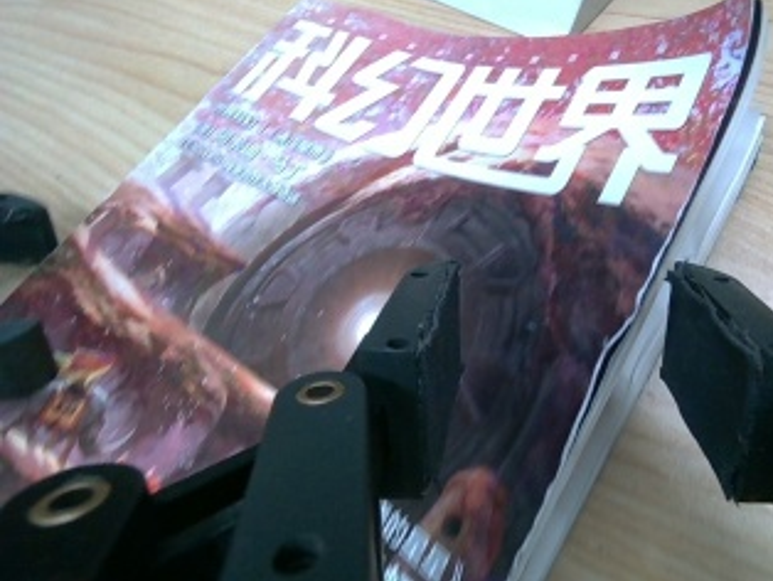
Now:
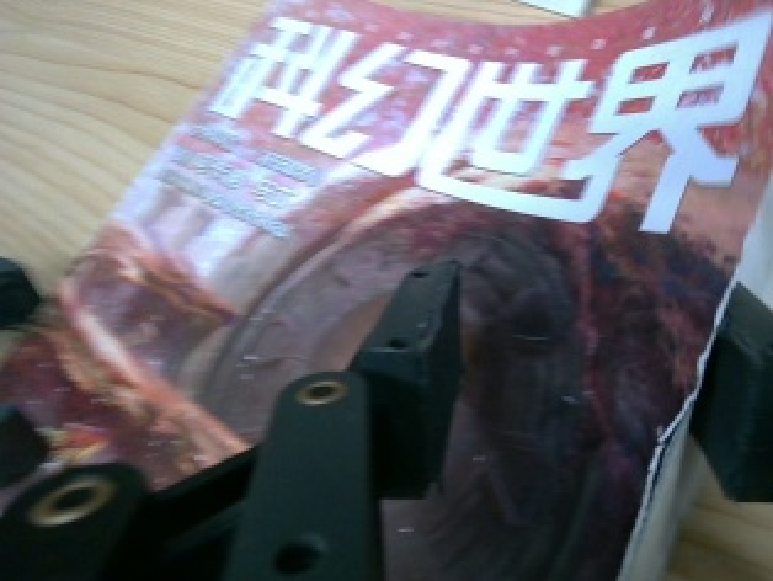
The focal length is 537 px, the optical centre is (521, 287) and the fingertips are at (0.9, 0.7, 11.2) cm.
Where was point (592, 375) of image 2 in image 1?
[551, 307]
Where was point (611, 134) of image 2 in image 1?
[578, 128]
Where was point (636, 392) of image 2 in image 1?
[586, 318]
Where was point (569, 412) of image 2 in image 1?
[530, 336]
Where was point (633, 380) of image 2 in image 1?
[585, 309]
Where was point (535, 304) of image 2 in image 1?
[507, 255]
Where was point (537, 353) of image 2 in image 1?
[506, 292]
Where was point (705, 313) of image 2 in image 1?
[644, 263]
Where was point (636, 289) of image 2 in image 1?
[591, 244]
